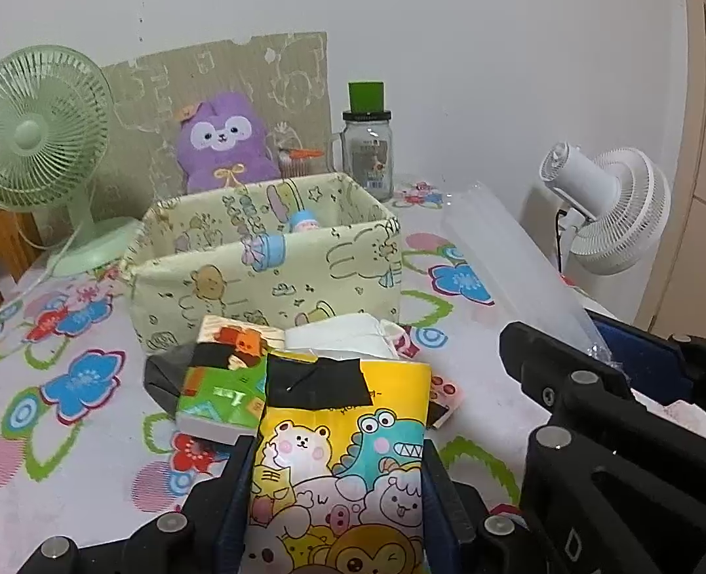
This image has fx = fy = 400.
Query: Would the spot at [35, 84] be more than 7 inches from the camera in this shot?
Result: yes
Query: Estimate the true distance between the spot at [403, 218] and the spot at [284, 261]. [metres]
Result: ~0.326 metres
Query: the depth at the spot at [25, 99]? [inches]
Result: About 12.4 inches from the camera.
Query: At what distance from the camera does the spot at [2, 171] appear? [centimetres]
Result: Close to 33.8 centimetres.
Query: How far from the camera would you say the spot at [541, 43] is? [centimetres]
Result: It's roughly 69.1 centimetres from the lens.
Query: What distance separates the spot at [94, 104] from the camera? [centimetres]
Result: It's about 37.6 centimetres away.
